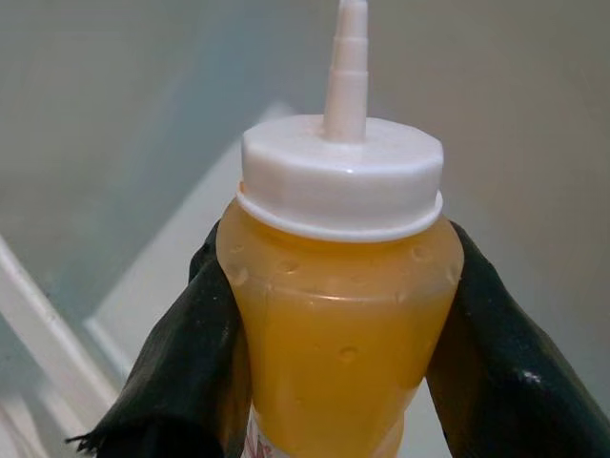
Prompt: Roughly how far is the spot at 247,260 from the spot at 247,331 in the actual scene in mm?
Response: My estimate is 12 mm.

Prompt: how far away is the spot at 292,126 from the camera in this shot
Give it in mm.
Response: The camera is 67 mm from the spot at 292,126.

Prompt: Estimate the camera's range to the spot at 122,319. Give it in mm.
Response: The spot at 122,319 sits about 229 mm away.

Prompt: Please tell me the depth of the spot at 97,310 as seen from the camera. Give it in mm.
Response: Depth: 230 mm.

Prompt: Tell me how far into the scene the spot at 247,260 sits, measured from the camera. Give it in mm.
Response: 62 mm, roughly.

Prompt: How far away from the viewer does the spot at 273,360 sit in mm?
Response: Depth: 63 mm.

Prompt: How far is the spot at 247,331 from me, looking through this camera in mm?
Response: Maybe 63 mm.

